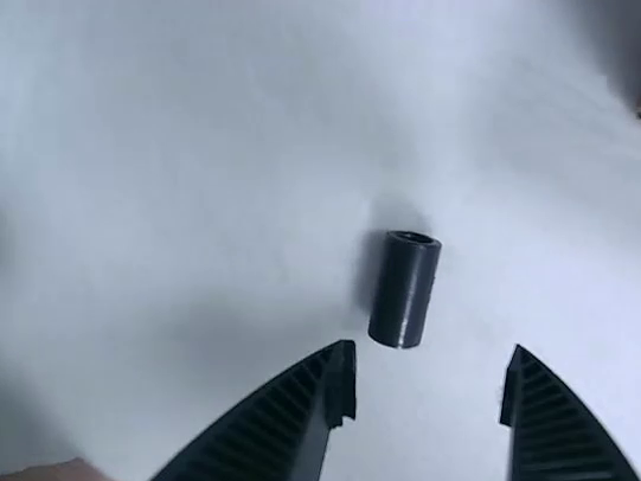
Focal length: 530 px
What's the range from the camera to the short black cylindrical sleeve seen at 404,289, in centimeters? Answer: 15.8 cm from the camera.
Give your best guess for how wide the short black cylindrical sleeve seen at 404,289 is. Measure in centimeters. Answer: Probably around 1.7 cm.
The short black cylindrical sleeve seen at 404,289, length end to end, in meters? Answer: close to 0.036 m
